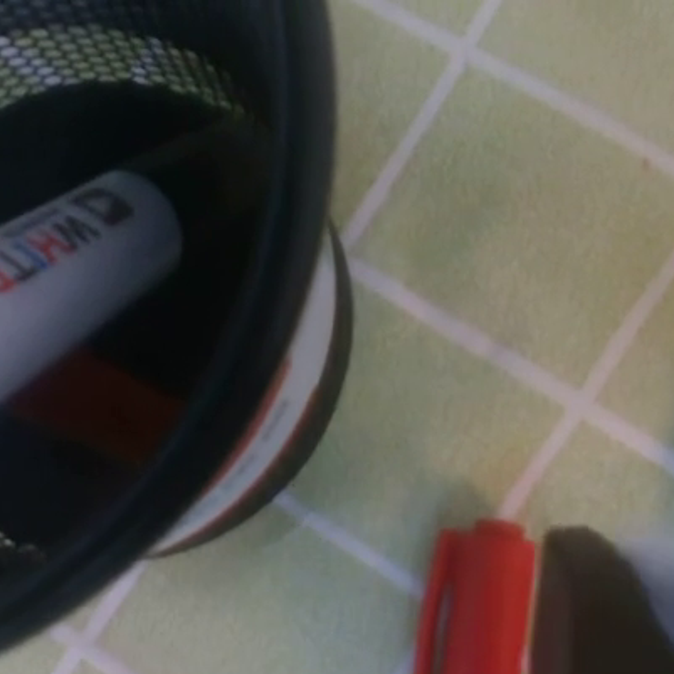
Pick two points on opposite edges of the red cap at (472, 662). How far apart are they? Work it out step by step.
Real span: about 1.7 cm
Edges: (415, 655), (520, 669)
Apparent span = sqrt((520 - 415)^2 + (669 - 655)^2) = 106 px
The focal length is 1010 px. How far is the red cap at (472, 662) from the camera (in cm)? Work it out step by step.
Distance = focal length * real span / apparent span = 1010 * 1.7 / 106 = 16.2 cm
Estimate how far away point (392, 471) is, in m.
0.173
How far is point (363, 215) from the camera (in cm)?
17.7
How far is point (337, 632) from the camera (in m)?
0.172
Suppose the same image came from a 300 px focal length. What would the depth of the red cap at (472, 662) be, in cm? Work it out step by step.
Distance = focal length * real span / apparent span = 300 * 1.7 / 106 = 4.8 cm
